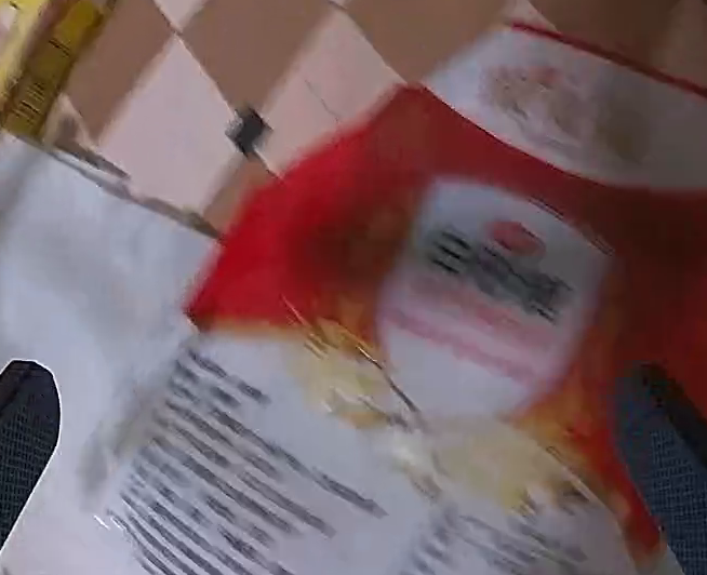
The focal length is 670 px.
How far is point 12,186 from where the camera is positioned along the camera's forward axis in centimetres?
22.8

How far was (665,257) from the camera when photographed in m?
0.184

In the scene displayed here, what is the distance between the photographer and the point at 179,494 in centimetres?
21.2

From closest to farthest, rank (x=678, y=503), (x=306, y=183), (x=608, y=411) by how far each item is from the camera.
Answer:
1. (x=678, y=503)
2. (x=608, y=411)
3. (x=306, y=183)

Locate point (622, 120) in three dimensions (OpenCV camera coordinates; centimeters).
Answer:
(8.5, -5.0, 19.5)

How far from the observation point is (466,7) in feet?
0.699

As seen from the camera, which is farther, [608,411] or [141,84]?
[141,84]

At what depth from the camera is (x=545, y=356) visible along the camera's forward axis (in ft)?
0.619

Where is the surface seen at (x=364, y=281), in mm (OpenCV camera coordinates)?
(3, -2, 205)

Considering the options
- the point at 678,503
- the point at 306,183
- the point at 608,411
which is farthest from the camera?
the point at 306,183

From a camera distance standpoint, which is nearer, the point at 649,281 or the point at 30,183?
the point at 649,281

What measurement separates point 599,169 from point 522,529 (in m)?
0.109

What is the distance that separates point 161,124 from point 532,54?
134 millimetres

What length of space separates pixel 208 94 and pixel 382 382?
0.119 meters

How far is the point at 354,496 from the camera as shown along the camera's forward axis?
200mm

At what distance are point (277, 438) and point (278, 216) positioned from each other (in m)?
0.071

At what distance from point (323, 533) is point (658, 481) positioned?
0.128 metres

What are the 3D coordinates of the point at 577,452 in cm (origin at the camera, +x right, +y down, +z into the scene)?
(6.3, 4.8, 17.9)

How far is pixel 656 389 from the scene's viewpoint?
0.100m

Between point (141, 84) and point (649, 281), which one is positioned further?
point (141, 84)

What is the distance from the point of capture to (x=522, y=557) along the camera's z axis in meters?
0.177

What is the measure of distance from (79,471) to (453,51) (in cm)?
19.7

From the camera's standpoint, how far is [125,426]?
8.64 inches
